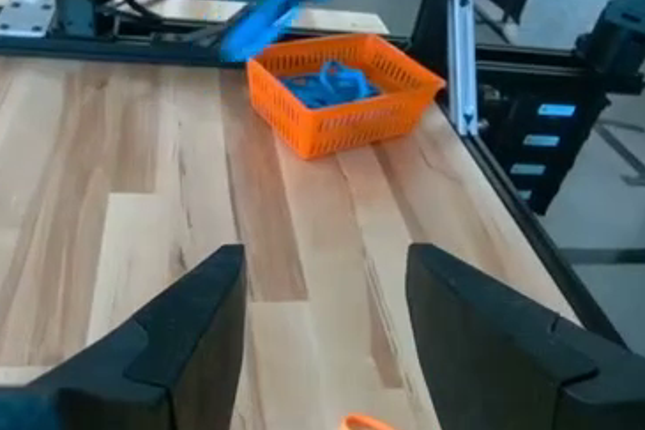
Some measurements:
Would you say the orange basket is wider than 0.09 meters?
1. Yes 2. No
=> 1.
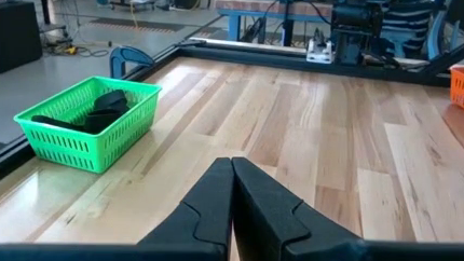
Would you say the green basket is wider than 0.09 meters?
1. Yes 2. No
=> 1.
